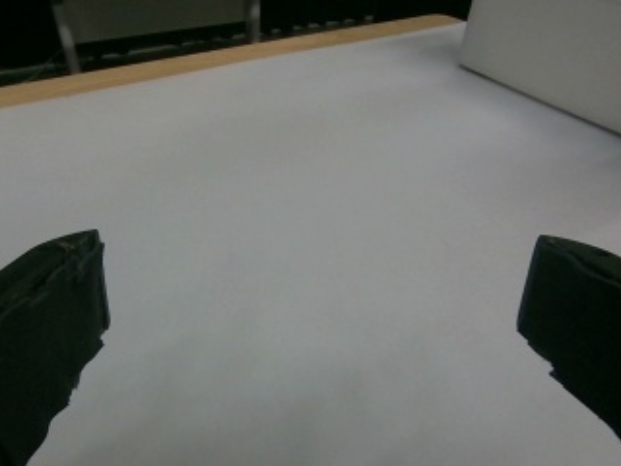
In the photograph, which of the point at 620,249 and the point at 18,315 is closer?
the point at 18,315

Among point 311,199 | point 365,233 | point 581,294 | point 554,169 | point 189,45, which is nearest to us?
point 581,294

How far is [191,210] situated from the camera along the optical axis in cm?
25.1

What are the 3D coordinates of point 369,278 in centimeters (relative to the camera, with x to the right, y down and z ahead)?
(3.0, 2.4, 22.5)

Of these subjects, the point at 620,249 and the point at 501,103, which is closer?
the point at 620,249

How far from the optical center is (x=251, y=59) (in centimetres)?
48.0

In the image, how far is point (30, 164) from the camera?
0.270 meters

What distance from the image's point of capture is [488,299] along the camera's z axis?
0.729 ft

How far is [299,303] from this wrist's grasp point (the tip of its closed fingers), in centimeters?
9.7

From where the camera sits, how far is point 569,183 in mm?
313

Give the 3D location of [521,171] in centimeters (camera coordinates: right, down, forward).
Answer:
(15.2, -4.4, 31.9)

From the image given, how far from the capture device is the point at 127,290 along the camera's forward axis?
20.1 centimetres

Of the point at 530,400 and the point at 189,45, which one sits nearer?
the point at 530,400

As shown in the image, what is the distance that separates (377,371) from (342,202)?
117mm

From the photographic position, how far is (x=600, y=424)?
17.9cm

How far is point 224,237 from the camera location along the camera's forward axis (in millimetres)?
236

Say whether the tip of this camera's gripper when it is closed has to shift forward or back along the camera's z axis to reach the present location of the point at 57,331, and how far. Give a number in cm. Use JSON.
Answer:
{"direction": "back", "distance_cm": 4.6}

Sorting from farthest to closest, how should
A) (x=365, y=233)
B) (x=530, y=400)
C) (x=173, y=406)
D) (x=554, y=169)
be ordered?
(x=554, y=169) → (x=365, y=233) → (x=530, y=400) → (x=173, y=406)

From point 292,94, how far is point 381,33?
0.780 ft

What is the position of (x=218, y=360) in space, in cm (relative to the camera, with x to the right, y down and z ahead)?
(-4.0, 5.5, 17.9)

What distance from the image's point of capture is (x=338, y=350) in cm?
19.0

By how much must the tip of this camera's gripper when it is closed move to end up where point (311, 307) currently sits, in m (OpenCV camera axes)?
(0.001, 0.029, 0.092)

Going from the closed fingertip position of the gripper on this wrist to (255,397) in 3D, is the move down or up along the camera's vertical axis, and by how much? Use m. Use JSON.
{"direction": "down", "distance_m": 0.059}

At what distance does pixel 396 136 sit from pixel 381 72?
13.3cm

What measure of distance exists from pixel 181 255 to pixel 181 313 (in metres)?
0.039

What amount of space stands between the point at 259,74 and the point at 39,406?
395 mm
